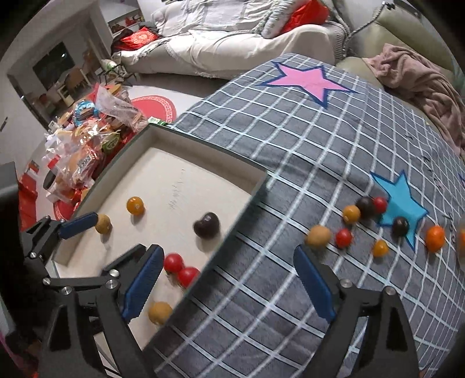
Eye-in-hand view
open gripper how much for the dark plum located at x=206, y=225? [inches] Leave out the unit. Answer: 1.1
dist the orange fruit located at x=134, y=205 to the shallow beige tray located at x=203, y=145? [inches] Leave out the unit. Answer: 4.5
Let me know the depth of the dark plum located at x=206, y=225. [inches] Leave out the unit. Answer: 6.9
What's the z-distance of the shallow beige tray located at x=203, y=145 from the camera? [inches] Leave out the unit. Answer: 8.6
